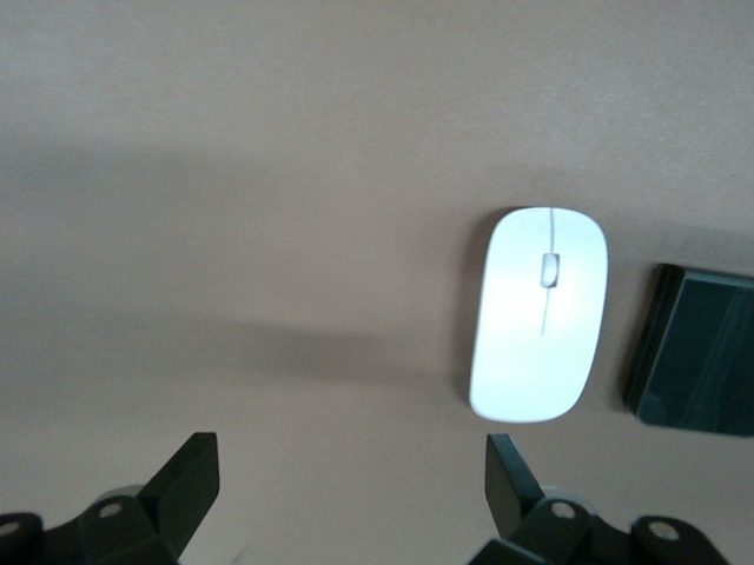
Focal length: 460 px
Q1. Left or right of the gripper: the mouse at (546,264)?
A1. Right.

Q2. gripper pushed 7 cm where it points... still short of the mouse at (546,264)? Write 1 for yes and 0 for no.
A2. 0

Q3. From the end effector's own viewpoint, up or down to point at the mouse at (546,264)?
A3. Up.

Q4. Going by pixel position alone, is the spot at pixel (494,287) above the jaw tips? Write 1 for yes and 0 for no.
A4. 1.

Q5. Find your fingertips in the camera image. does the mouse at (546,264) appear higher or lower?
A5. Higher.

